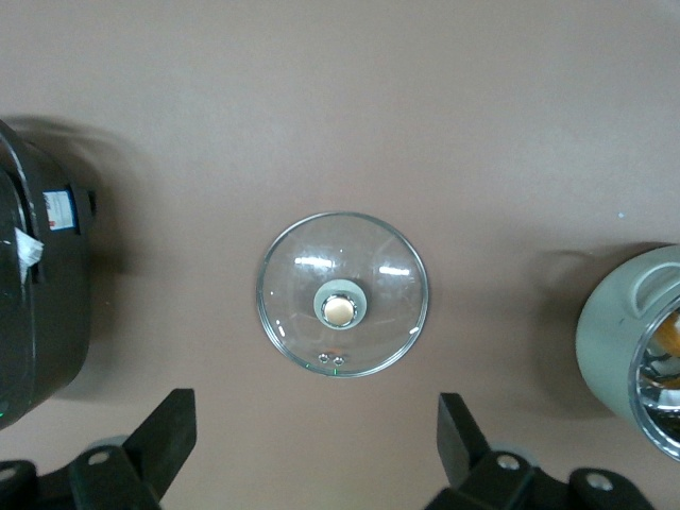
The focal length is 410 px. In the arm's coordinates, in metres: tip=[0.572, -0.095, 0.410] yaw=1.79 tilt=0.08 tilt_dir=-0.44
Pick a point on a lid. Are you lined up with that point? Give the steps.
Lid: pixel (342, 295)
Where the gripper would land: (351, 258)
Gap right in the picture ≈ -0.011 m
Gap up in the picture ≈ -0.040 m
Picture right, in the arm's axes = (cos(yaw), sin(yaw)) = (cos(1.79), sin(1.79)) = (-0.217, 0.976)
Picture up, in the arm's axes = (-sin(yaw), cos(yaw)) = (-0.976, -0.217)
Move = gap right * picture right + gap up * picture up = -0.011 * (-0.217, 0.976) + (-0.040) * (-0.976, -0.217) = (0.041, -0.002) m
Goal = tip + move = (0.572, -0.095) + (0.041, -0.002) = (0.613, -0.097) m
Length of the move = sqrt(0.041^2 + (-0.002)^2) = 0.041 m
Lined up (within 0.02 m)? 0.041 >= 0.02, so no
